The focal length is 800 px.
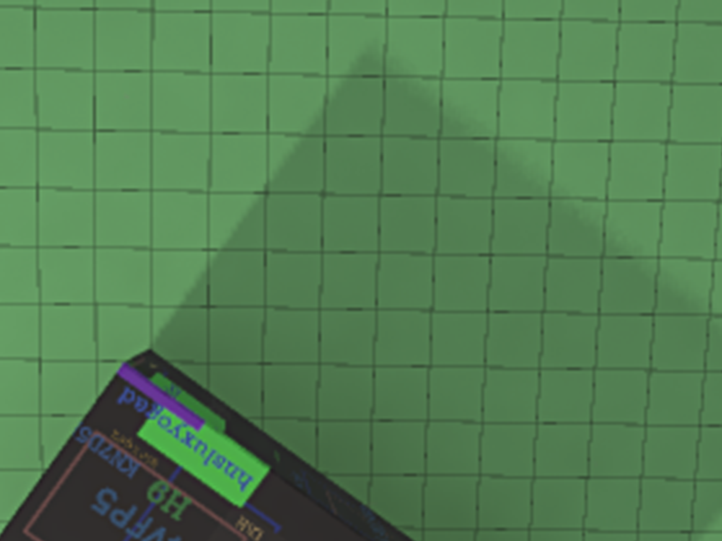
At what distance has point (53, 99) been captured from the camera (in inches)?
10.05

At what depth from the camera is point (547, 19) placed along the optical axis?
279 millimetres

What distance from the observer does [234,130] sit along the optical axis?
0.263 m

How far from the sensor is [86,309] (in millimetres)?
254

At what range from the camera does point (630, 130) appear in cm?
28.2

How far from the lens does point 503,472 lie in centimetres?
27.2

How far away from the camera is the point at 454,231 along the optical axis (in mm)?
272
